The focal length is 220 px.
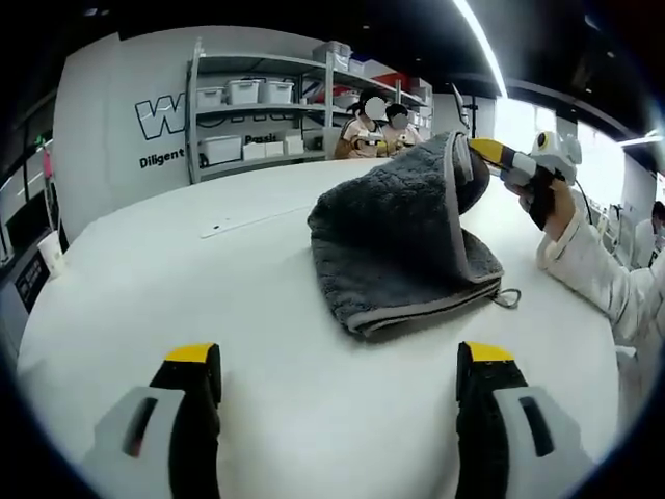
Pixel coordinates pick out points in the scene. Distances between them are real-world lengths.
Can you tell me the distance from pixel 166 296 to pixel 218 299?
0.221 feet

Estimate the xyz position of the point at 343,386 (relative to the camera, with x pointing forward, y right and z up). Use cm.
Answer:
(11.7, 0.4, -8.4)

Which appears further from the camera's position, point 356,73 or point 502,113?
point 502,113

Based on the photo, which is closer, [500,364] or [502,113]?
[500,364]

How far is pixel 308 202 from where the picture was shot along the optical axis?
44.9 cm

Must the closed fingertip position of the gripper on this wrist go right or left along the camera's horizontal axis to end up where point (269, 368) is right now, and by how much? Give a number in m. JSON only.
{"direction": "left", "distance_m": 0.042}

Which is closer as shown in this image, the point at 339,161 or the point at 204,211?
the point at 204,211

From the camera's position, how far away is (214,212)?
1.322ft

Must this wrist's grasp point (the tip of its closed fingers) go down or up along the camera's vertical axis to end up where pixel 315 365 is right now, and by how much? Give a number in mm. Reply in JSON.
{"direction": "down", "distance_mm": 26}

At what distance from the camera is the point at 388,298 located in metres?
0.163

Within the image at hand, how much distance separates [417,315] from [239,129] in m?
2.767

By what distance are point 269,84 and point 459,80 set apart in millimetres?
4727

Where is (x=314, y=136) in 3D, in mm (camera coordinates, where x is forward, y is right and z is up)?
(2839, -319, 1616)

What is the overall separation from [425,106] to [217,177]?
4407 millimetres

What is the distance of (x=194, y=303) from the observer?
0.174 metres

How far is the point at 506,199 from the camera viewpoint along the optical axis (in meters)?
0.626

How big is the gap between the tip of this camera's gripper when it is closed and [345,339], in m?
0.032

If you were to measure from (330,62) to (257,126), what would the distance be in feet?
3.933

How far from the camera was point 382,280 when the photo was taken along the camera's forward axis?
182mm

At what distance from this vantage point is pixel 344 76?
88.84 inches

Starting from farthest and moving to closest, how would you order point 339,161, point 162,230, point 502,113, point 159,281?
point 502,113
point 339,161
point 162,230
point 159,281

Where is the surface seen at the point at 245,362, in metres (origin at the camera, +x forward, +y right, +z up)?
(0.128, -0.063, -0.077)

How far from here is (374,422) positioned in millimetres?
94

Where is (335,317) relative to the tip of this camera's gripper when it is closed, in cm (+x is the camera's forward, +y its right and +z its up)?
(4.7, 0.1, -0.4)

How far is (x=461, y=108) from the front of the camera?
142.7 cm

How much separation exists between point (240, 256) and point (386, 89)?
378.7 cm

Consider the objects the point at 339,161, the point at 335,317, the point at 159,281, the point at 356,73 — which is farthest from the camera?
the point at 356,73
